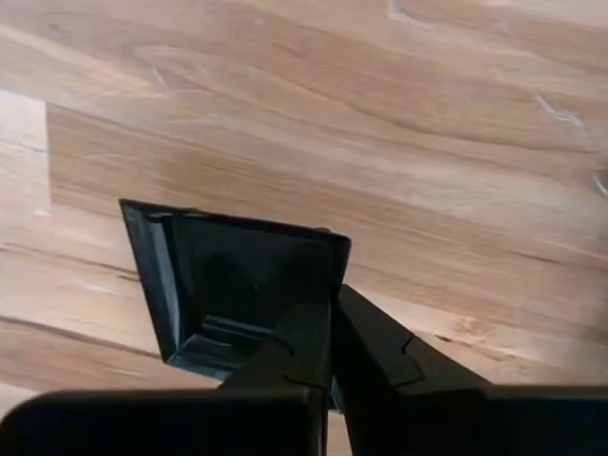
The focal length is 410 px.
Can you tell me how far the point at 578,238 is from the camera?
0.114m

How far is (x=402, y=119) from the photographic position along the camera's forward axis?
0.102 metres

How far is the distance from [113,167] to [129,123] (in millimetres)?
15

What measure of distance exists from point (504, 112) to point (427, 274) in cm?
4.9

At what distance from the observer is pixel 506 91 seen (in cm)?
9.7

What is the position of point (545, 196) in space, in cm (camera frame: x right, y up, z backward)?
(6.3, 0.8, -10.9)

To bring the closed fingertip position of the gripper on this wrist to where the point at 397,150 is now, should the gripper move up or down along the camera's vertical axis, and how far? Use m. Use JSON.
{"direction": "up", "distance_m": 0.039}

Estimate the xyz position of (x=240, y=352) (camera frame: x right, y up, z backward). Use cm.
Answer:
(-2.1, -4.1, -13.5)

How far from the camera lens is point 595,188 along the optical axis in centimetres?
10.7

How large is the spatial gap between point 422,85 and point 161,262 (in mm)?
88

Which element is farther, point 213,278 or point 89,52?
point 213,278

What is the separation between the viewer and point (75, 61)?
99mm

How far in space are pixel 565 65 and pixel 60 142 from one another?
127mm

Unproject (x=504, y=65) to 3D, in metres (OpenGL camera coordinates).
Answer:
(0.046, 0.037, -0.094)

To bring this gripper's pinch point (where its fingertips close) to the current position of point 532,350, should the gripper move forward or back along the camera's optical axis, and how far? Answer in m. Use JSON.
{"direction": "forward", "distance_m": 0.026}

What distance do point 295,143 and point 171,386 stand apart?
110 millimetres

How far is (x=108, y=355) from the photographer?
0.150m

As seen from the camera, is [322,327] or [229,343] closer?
[322,327]

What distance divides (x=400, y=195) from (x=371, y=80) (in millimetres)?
31

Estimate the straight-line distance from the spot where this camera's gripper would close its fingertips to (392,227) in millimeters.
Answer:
27

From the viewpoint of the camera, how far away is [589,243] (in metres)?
0.115

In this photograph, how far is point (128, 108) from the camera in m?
0.104

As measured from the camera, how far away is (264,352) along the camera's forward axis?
68 mm

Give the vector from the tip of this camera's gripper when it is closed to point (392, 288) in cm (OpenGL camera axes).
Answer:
(1.9, 0.1, -1.7)

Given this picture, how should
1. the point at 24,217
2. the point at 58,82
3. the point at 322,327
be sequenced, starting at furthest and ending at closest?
the point at 24,217, the point at 58,82, the point at 322,327

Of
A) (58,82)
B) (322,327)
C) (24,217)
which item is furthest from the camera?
(24,217)
